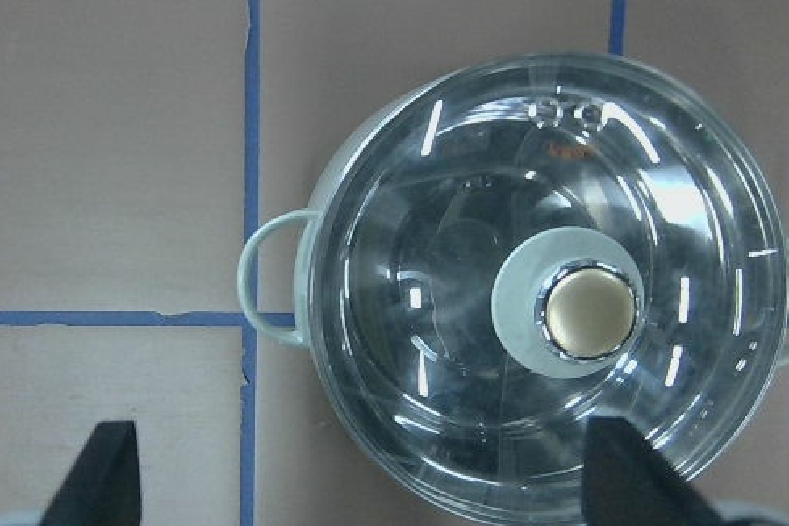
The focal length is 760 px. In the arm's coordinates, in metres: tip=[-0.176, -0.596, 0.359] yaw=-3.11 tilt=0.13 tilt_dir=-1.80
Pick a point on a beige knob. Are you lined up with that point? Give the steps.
Beige knob: at (591, 307)
Going straight down, the gripper lands at: (323, 297)
Gap right in the picture ≈ 0.108 m
Gap up in the picture ≈ 0.004 m
Picture right, in the arm's axes = (cos(yaw), sin(yaw)) = (cos(-3.11), sin(-3.11)) = (-1.000, -0.032)
Picture up, in the arm's axes = (-sin(yaw), cos(yaw)) = (0.032, -1.000)
Move = gap right × picture right + gap up × picture up = 0.108 × (-1.000, -0.032) + 0.004 × (0.032, -1.000) = (-0.108, -0.007) m
Target = tip + move = (-0.176, -0.596) + (-0.108, -0.007) = (-0.284, -0.603) m
Distance to move = √((-0.108)² + (-0.007)²) = 0.108 m
Lined up (within 0.02 m)? 0.108 ≥ 0.02, so no
